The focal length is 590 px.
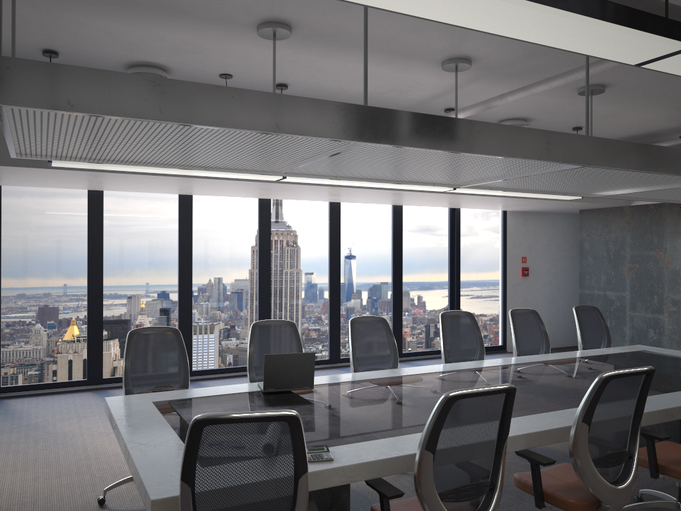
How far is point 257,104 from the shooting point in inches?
109

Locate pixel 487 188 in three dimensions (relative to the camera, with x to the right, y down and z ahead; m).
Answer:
(1.27, -0.58, 5.11)

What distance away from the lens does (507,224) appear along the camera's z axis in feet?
35.0

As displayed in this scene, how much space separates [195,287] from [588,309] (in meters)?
5.07

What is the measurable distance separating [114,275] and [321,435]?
5405mm

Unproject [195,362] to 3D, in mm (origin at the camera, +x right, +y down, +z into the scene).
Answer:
(-2011, 1484, 8198)

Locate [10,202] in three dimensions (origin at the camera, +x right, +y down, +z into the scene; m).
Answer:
(-4.02, -0.64, 7.18)

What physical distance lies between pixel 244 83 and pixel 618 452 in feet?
14.3

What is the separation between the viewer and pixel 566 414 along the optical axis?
3.60 metres

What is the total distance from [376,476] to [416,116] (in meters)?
1.84

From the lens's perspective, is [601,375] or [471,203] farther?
[471,203]

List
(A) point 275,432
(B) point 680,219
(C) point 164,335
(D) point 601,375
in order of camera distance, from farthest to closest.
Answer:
(B) point 680,219 > (C) point 164,335 > (D) point 601,375 > (A) point 275,432

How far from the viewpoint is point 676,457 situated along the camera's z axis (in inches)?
146

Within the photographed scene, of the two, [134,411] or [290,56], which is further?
[290,56]

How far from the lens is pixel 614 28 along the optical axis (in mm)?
1922

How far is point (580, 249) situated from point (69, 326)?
8150 mm

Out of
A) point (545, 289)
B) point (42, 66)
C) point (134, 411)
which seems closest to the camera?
point (42, 66)

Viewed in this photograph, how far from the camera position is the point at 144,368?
173 inches

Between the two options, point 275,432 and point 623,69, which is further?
point 623,69

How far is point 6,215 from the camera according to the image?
23.5 ft

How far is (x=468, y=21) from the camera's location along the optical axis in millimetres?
1856

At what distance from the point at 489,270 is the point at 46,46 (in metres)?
7.92

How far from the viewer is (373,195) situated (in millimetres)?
7927
